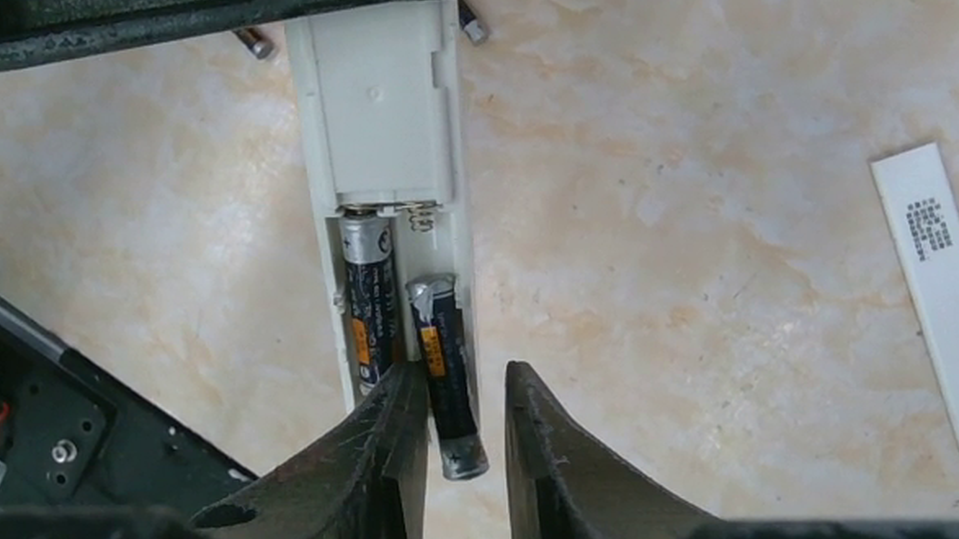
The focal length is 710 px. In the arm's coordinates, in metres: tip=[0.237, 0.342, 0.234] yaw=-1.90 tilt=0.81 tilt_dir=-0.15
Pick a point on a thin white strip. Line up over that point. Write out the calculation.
Thin white strip: at (910, 175)
Going straight down, the gripper lands at: (461, 371)
Error right in the image: about 0.166 m
Error up in the image: about 0.052 m
Image right, in the arm's axes = (cos(yaw), sin(yaw)) = (cos(-1.90), sin(-1.90)) = (-0.323, -0.946)
Image up, in the arm's axes = (-sin(yaw), cos(yaw)) = (0.946, -0.323)
Move = error right * image right + error up * image up = 0.166 * (-0.323, -0.946) + 0.052 * (0.946, -0.323) = (-0.004, -0.174) m
Target = tip + move = (0.237, 0.342) + (-0.004, -0.174) = (0.233, 0.168) m
Length of the move = sqrt((-0.004)^2 + (-0.174)^2) = 0.174 m
Lined up before the move (within 0.02 m)? 0.174 >= 0.02, so no
